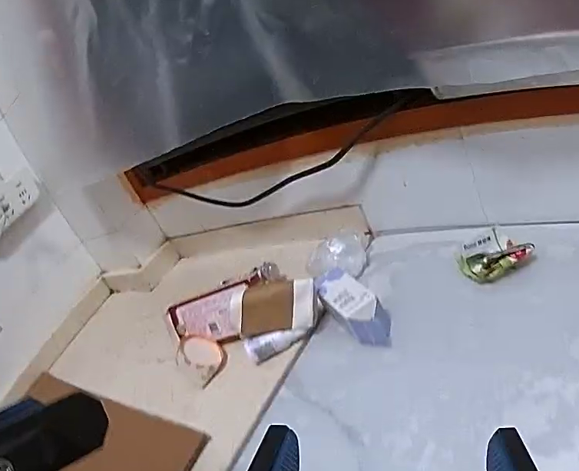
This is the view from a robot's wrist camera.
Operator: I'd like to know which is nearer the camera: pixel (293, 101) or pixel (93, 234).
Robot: The nearer one is pixel (293, 101).
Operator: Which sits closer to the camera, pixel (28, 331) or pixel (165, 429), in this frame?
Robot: Going with pixel (165, 429).
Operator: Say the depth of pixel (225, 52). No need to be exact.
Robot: It's about 19 in away.
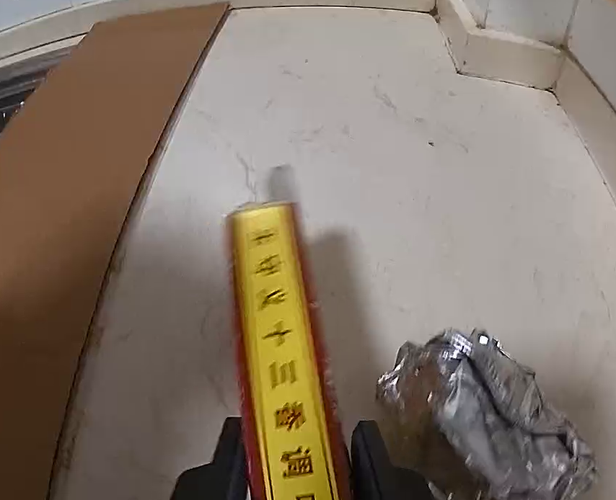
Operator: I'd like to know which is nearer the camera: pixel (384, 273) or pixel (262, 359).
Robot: The nearer one is pixel (262, 359).
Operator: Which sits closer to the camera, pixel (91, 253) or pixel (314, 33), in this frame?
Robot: Going with pixel (91, 253).
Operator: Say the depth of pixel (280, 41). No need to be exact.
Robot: It's about 15 in away.
